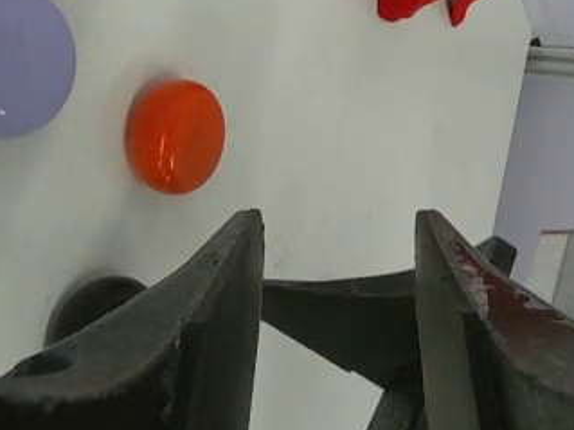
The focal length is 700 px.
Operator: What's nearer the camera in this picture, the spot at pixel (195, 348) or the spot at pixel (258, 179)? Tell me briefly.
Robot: The spot at pixel (195, 348), it seems.
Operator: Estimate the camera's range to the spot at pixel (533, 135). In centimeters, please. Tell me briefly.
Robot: About 92.2 centimetres.
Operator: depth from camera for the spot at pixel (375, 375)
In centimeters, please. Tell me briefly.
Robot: Looks like 30.8 centimetres.
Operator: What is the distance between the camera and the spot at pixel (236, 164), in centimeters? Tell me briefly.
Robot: It's about 36.0 centimetres away.
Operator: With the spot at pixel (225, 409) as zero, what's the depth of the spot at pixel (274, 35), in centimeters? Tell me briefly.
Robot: Around 26.9 centimetres, I think.
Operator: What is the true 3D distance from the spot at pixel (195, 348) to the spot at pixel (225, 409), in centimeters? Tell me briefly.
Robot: About 2.0 centimetres, straight-line.
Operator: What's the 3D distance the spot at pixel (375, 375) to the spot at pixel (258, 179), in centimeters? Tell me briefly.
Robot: Roughly 12.5 centimetres.
